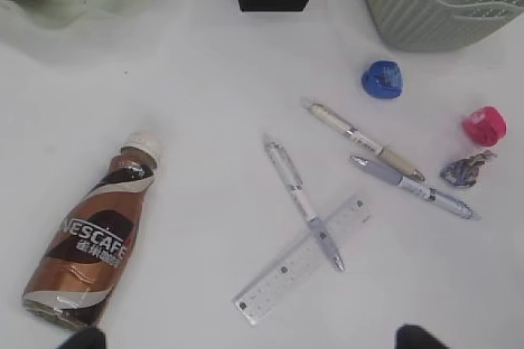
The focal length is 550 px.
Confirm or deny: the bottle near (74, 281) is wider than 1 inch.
yes
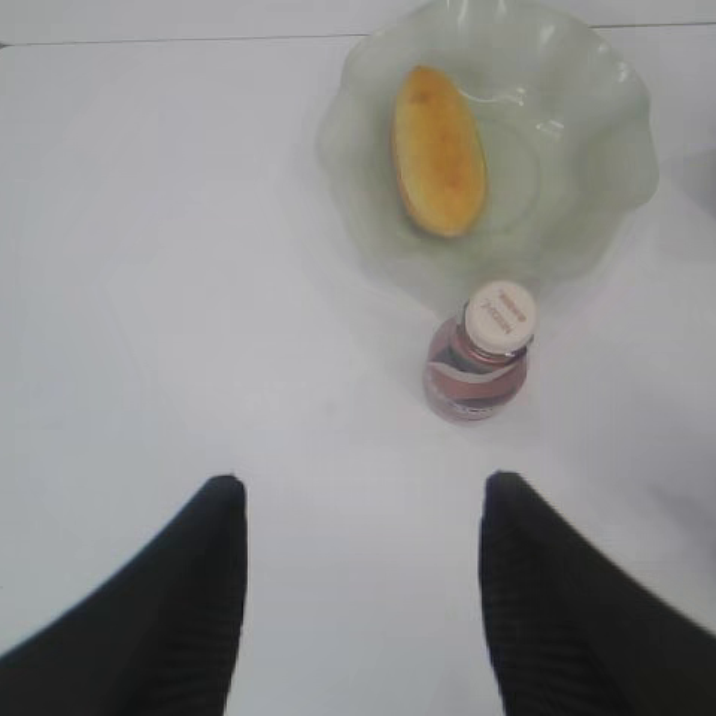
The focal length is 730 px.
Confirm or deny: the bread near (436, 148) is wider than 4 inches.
no
